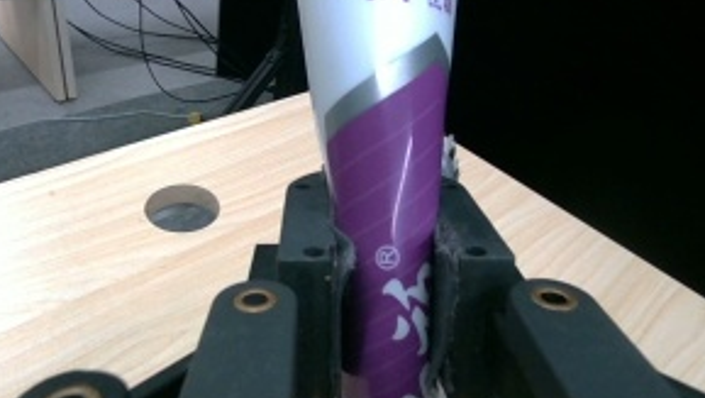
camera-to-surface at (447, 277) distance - 0.08 m.
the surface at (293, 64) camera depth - 1.28 m.
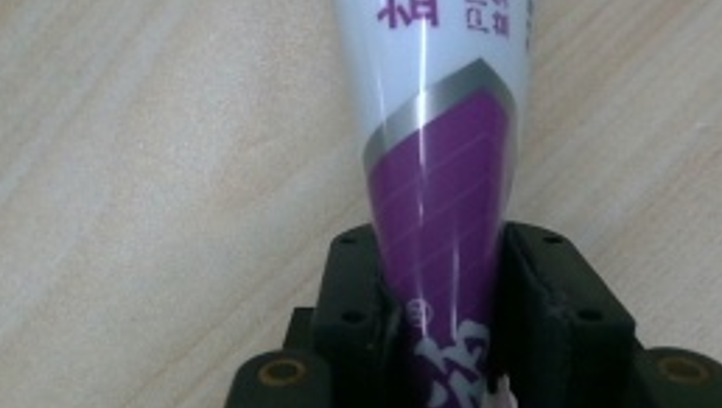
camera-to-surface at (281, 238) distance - 0.11 m.
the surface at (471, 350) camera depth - 0.08 m.
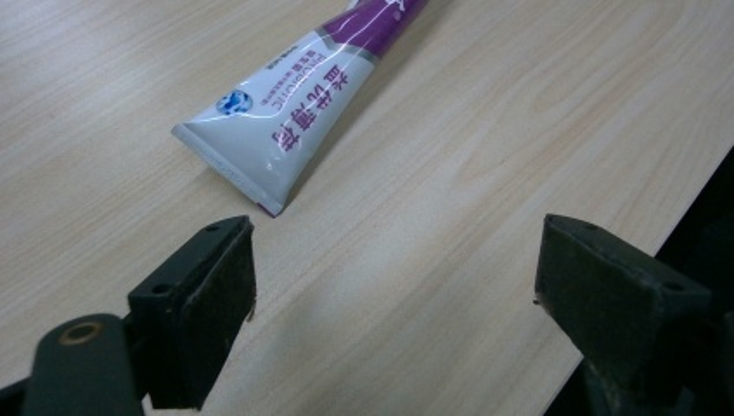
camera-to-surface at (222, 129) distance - 0.13 m.
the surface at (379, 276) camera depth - 0.12 m.
